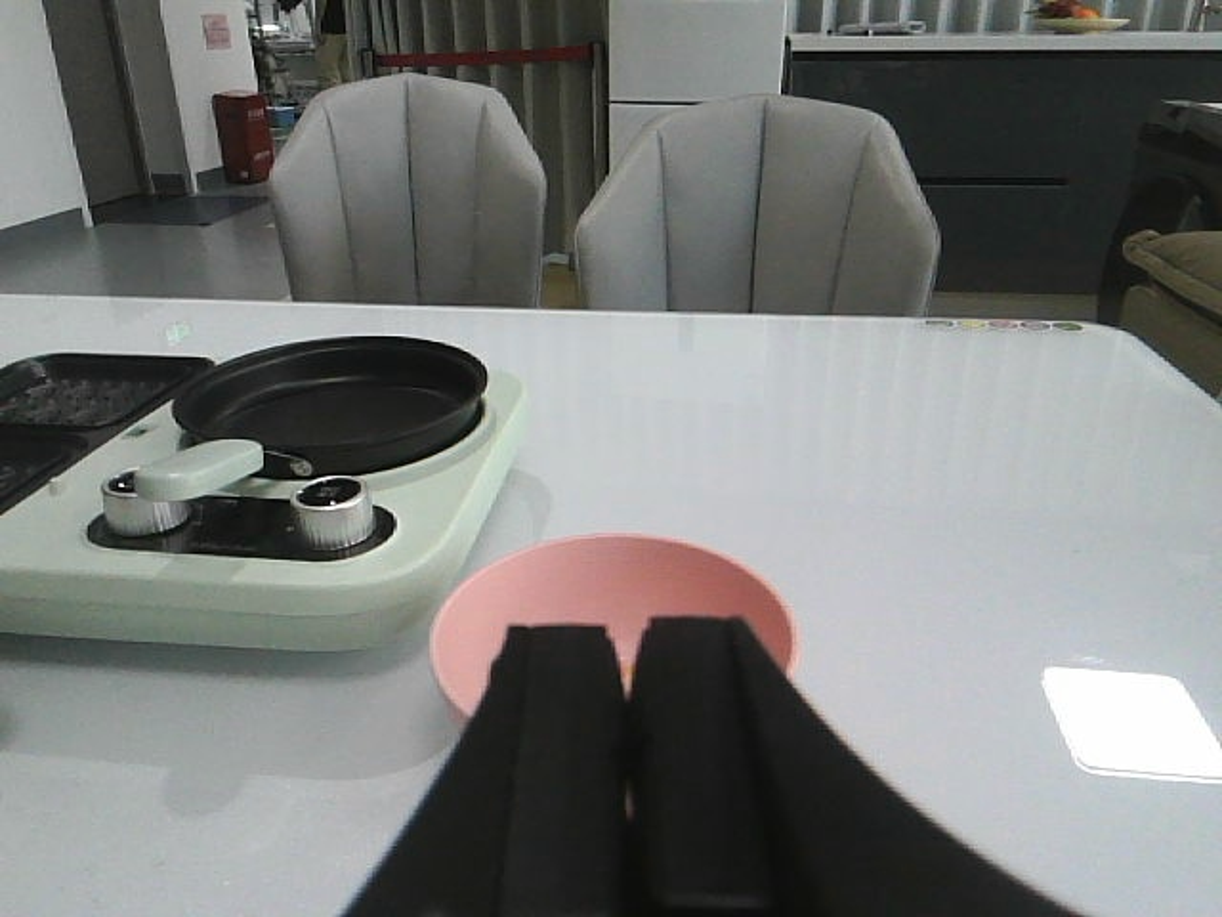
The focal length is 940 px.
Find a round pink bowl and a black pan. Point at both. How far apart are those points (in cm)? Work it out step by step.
Round pink bowl: pixel (613, 581), depth ≈ 39.1 cm
Black pan: pixel (354, 405), depth ≈ 54.5 cm
Offset across the image ≈ 16.8 cm
Depth offset = 54.5 - 39.1 = 15.4 cm
Total distance = sqrt(offset across the image^2 + depth offset^2) = sqrt(16.8^2 + 15.4^2) = 22.8 cm
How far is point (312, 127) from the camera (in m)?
1.695
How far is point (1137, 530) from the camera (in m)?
0.517
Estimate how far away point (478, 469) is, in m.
0.462
